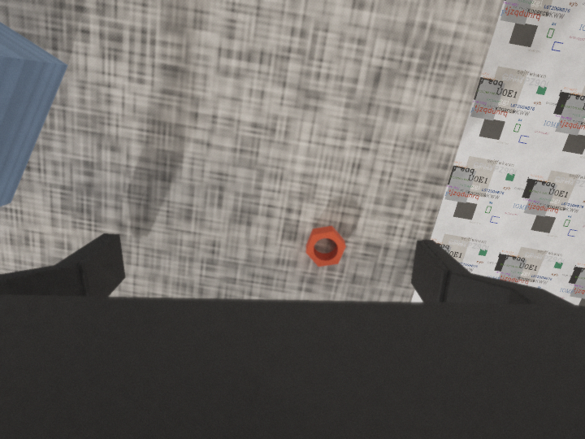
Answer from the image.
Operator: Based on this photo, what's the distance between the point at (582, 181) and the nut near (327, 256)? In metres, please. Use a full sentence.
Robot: The point at (582, 181) and the nut near (327, 256) sit about 0.985 metres from each other.
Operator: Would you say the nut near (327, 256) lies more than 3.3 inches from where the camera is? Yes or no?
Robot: Yes.
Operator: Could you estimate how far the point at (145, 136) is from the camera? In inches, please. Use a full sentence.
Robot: The point at (145, 136) sits 5.1 inches from the camera.
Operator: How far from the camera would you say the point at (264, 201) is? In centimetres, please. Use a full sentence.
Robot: Along the camera's viewing axis, the point at (264, 201) is 13.6 centimetres out.
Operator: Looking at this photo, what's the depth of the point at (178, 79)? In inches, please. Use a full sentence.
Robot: The distance from the camera to the point at (178, 79) is 4.9 inches.
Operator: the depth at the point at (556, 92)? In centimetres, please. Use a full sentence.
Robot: Measured from the camera, the point at (556, 92) is 80.1 centimetres away.
